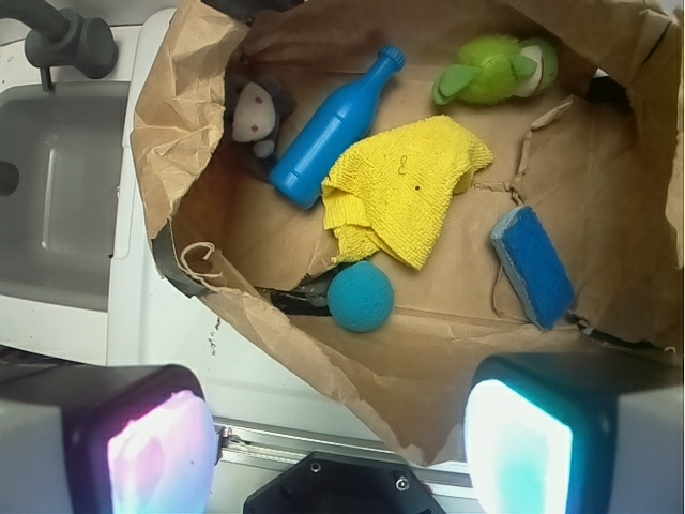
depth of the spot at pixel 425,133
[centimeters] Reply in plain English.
The spot at pixel 425,133 lies at roughly 20.7 centimeters from the camera.
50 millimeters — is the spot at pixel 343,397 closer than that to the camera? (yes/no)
no
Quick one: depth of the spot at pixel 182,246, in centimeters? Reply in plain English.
The range from the camera to the spot at pixel 182,246 is 11.8 centimeters.
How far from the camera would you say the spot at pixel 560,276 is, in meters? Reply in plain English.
The spot at pixel 560,276 lies at roughly 0.199 meters from the camera.
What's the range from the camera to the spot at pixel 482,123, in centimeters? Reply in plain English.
From where the picture was taken, the spot at pixel 482,123 is about 22.6 centimeters away.
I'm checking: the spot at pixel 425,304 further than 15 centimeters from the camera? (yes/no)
yes
